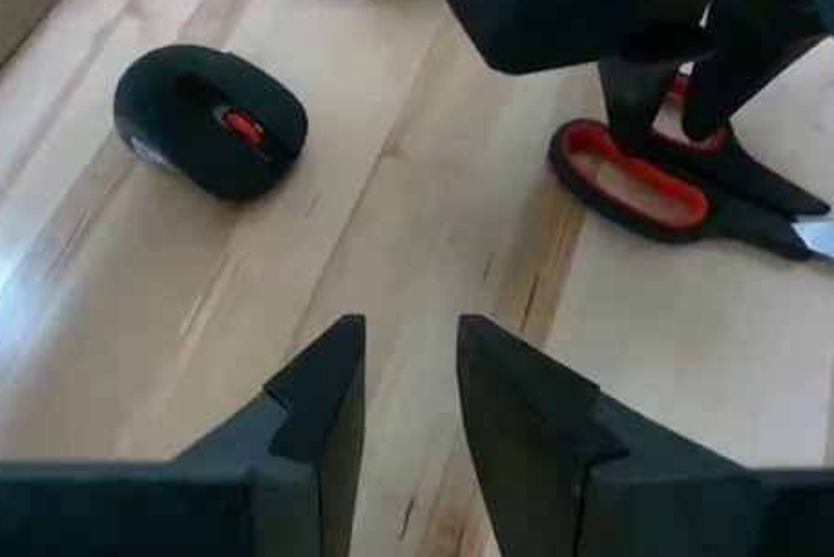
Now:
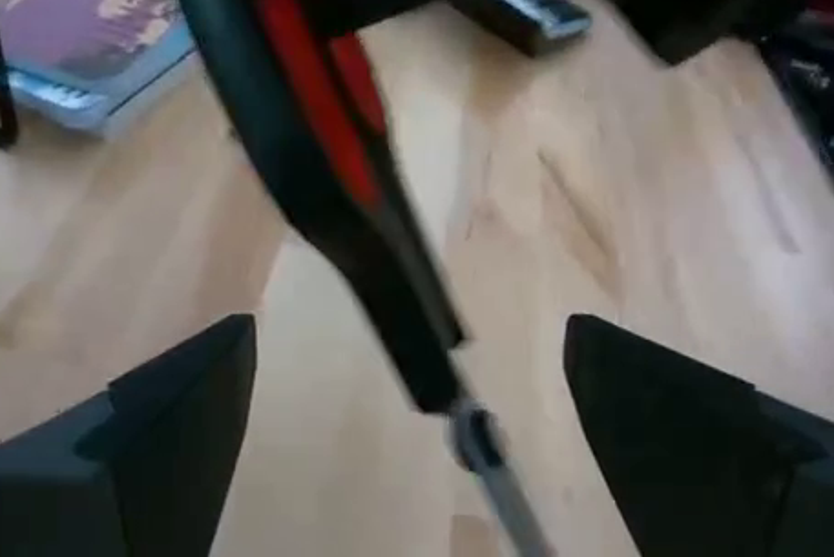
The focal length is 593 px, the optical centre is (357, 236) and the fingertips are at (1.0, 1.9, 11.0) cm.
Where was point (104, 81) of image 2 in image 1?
out of view
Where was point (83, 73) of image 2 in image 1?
out of view
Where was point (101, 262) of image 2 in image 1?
[462, 86]
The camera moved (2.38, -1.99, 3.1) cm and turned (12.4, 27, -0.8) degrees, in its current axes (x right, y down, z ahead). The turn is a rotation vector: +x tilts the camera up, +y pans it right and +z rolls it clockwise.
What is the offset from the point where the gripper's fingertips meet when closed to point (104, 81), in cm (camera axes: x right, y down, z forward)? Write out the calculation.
Match in image 1: out of view, so can't triangulate
Estimated depth ≈ 27.8 cm
Right of the camera = (x - centre x) · depth / focal length = (104 - 357) · 27.8 / 593 = -11.9 cm
Down from the camera = (y - centre y) · depth / focal length = (81 - 236) · 27.8 / 593 = -7.3 cm
Offset = (right, down, depth) - fingertips = (-11.9, -7.3, 27.8) - (1.0, 1.9, 11.0) = (-12.9, -9.2, 16.8) cm
Between the fingers? no
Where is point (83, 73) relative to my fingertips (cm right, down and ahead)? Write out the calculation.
Match in image 1: out of view, so can't triangulate
Estimated depth ≈ 27.5 cm
Right of the camera = (x - centre x) · depth / focal length = (83 - 357) · 27.5 / 593 = -12.7 cm
Down from the camera = (y - centre y) · depth / focal length = (73 - 236) · 27.5 / 593 = -7.6 cm
Offset = (right, down, depth) - fingertips = (-12.7, -7.6, 27.5) - (1.0, 1.9, 11.0) = (-13.7, -9.5, 16.5) cm
Between the fingers? no
